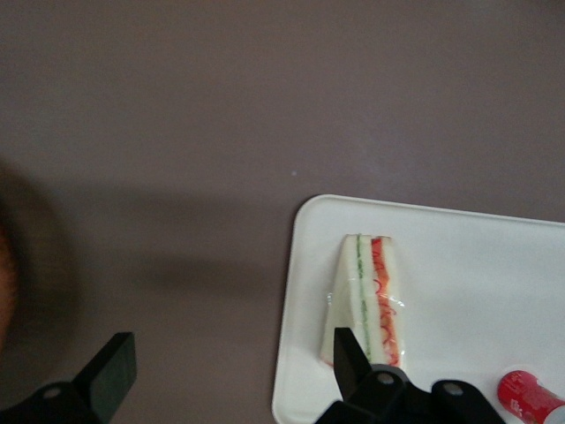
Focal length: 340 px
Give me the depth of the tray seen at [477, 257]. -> Around 38.0 centimetres
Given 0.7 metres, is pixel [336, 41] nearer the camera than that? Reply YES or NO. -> YES
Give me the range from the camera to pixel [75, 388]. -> Around 9.7 centimetres
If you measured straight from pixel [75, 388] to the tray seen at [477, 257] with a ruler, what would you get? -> Around 39.4 centimetres
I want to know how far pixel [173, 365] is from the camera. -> Around 37.0 centimetres
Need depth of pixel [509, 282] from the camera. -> Around 38.5 centimetres
